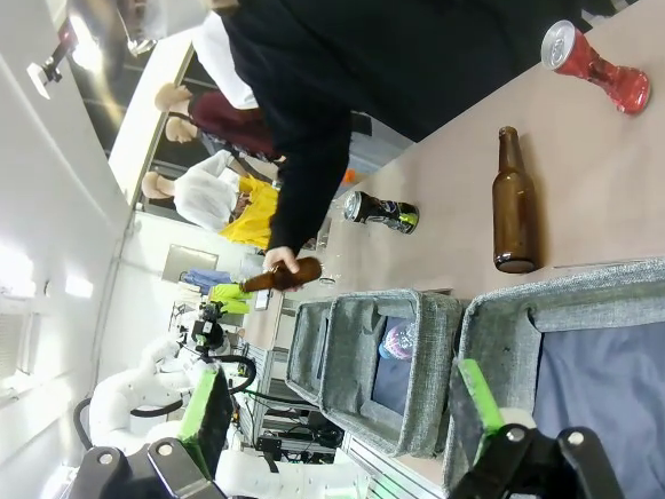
Prompt: Looking at this photo, what's the depth of the spot at (301, 58)?
(A) 1 foot (B) 2 feet
Response: B

Prompt: Looking at this photo, what's the depth of the spot at (152, 151)?
(A) 35 feet (B) 16 feet
Response: B

Prompt: Looking at this photo, what's the depth of the spot at (142, 254)?
(A) 5 feet (B) 9 feet (C) 16 feet (D) 3 feet
Response: C

Prompt: Looking at this photo, what's the depth of the spot at (157, 234)?
(A) 9 feet (B) 17 feet
Response: B

